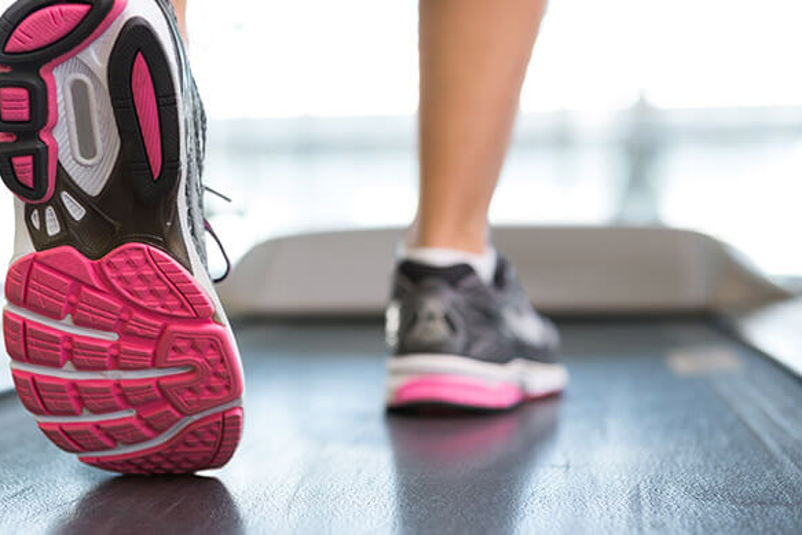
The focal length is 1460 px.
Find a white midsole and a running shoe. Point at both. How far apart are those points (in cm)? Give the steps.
White midsole: at (476, 370), depth ≈ 98.1 cm
Running shoe: at (467, 340), depth ≈ 98.3 cm
Offset in the image plane ≈ 2.1 cm
Depth offset = 98.3 - 98.1 = 0.2 cm
Total distance = √(offset in the image plane² + depth offset²) = √(2.1² + 0.2²) = 2.1 cm
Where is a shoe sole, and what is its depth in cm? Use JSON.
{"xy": [469, 381], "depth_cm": 97.6}
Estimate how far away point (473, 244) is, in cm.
101.7
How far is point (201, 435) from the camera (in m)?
0.767
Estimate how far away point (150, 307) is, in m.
0.754
